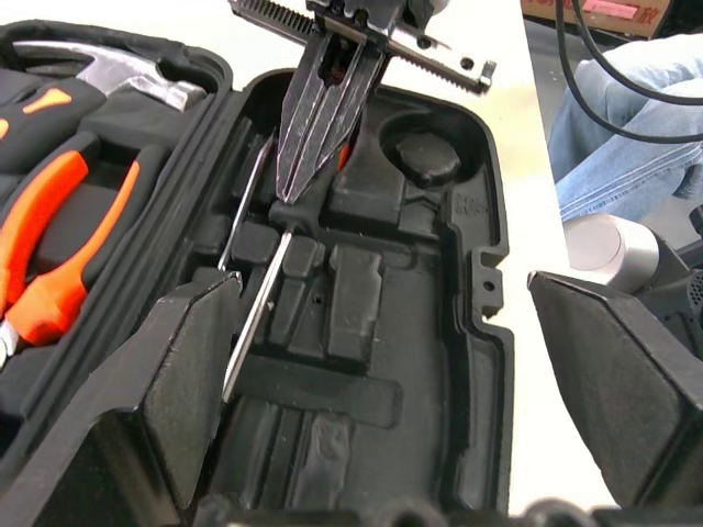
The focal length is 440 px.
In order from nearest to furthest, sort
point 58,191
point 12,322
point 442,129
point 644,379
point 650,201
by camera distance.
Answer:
point 644,379 → point 12,322 → point 58,191 → point 442,129 → point 650,201

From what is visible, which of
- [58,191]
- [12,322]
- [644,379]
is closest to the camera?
[644,379]

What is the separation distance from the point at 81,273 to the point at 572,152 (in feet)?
2.881

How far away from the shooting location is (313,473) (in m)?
0.141

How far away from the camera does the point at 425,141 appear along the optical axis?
0.243m

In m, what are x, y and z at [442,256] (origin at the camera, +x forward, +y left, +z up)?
(0.210, -0.043, 0.005)

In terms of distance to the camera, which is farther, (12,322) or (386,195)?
(386,195)

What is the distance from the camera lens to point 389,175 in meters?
0.216

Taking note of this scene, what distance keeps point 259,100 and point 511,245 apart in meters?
0.159

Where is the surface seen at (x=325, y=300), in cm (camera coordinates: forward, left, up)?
(18.2, 1.1, -1.4)

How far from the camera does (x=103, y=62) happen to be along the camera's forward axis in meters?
0.238

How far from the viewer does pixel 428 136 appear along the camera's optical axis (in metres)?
0.245

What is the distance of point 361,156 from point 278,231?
0.062 m

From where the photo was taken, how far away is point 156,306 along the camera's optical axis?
7.7 centimetres

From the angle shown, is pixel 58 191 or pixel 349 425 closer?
pixel 349 425

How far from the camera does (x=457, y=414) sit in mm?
165

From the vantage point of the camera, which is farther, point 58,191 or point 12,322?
point 58,191

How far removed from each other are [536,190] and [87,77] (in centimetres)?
26.4

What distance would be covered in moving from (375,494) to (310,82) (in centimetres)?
16.2

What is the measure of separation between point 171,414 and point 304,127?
14.6 centimetres

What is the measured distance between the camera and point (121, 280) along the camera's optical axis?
16.1 centimetres

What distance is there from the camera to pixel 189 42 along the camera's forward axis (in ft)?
0.973

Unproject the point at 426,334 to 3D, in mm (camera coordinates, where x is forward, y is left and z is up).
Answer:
(189, -32, -29)
